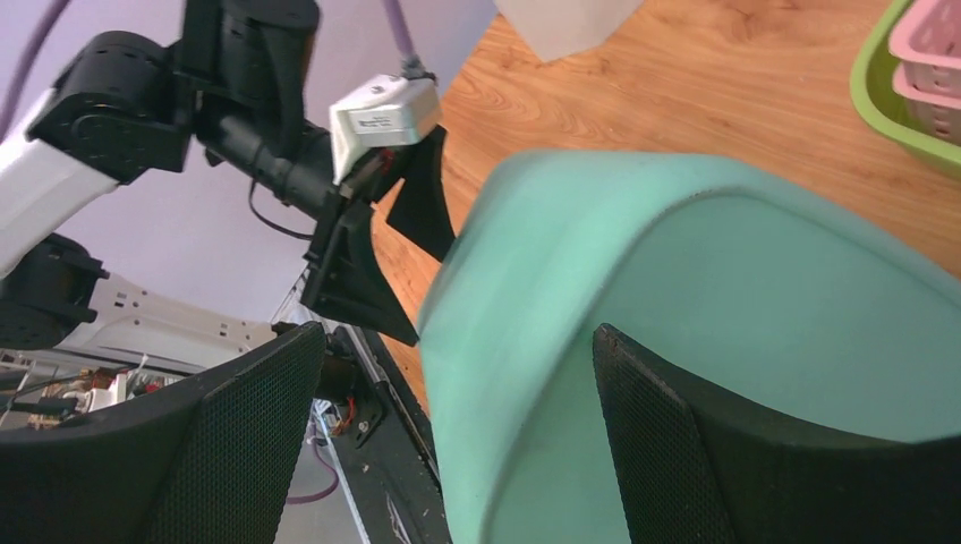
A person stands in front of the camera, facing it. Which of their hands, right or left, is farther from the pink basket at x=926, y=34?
Right.
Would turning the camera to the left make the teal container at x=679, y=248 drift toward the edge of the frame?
Yes.
